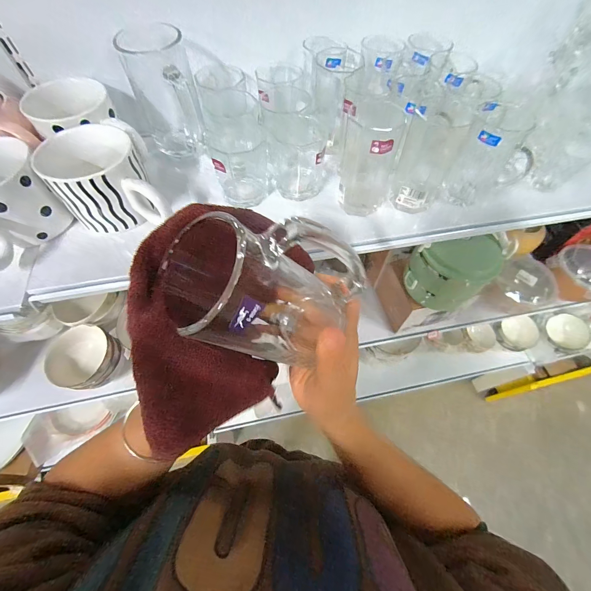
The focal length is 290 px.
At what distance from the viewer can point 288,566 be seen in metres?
0.195

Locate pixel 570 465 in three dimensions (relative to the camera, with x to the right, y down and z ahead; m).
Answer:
(1.131, 0.700, 1.208)

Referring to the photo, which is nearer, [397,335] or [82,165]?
[82,165]

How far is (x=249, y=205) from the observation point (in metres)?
0.388

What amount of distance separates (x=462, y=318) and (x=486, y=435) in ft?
2.849

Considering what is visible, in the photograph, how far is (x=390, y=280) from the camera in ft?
2.238

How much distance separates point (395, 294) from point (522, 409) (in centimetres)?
109.0

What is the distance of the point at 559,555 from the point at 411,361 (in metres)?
0.870

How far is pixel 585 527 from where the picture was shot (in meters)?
1.114

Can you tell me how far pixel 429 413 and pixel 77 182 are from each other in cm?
144.0

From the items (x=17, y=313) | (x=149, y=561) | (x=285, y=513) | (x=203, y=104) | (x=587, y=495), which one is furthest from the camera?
(x=587, y=495)

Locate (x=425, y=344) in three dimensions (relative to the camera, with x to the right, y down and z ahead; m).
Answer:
(0.450, 0.168, 1.015)

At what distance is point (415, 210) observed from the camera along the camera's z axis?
1.245ft

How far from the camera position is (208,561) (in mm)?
186

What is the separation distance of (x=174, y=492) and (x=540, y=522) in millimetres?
1498

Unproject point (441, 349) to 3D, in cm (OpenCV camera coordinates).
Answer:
(49.8, 18.4, 100.1)

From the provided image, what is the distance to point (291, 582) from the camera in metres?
0.185

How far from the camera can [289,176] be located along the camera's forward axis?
0.407m

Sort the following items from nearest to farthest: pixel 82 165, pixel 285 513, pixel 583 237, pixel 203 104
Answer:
pixel 285 513 → pixel 82 165 → pixel 203 104 → pixel 583 237

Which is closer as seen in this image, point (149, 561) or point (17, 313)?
point (149, 561)

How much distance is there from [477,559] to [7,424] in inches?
46.47

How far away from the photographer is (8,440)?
2.805 ft

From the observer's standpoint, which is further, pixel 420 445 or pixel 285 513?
pixel 420 445
